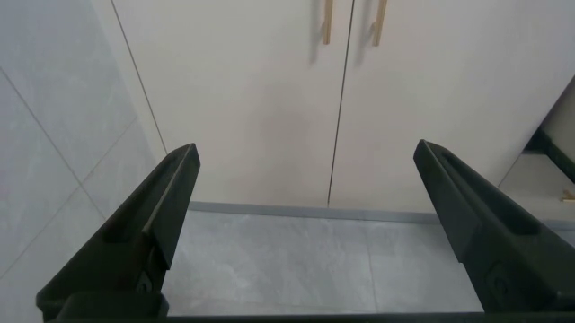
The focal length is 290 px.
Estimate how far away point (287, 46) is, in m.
0.489
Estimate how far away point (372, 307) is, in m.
0.695
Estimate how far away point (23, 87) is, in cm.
36.4
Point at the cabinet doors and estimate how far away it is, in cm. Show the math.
Location: (349, 107)
Endpoints: (341, 106), (552, 106)
Size in the image = 552 − 341 = 211 px
Actual size ≈ 37.3 cm
Distance = focal length × actual size ÷ size in the image = 290 × 37.3 ÷ 211 = 51.3 cm
